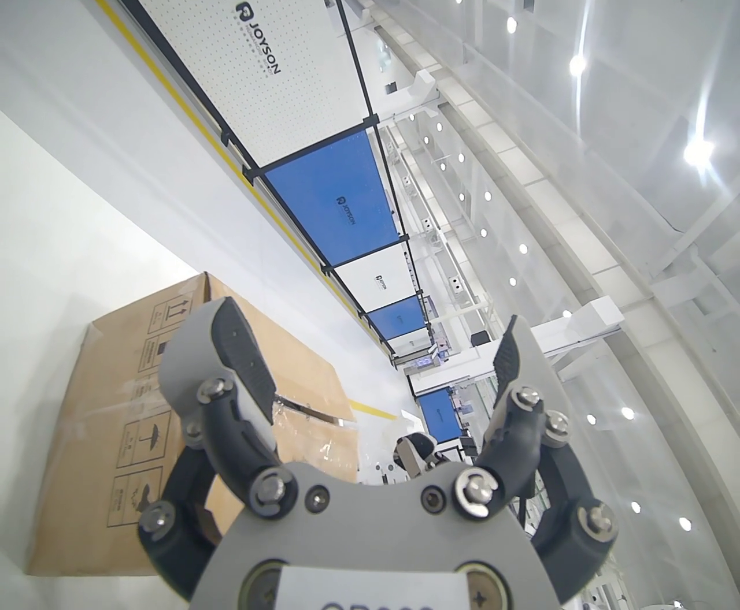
Does the camera see the spot at <592, 566> from a shorter distance than the spot at <649, 44>?
=> Yes
The spot at <367, 125> and the spot at <425, 219>: which one is nearer to the camera?
=> spot at <367, 125>
depth of the spot at <197, 114>
In metres, please. Number only.
=> 1.74
Give me the direct distance from the spot at <197, 114> to the spot at <649, 44>. In metres, please. Number only.
=> 5.45
Which is the closer of the two, the spot at <311, 373> or the spot at <225, 137>?
=> spot at <311, 373>
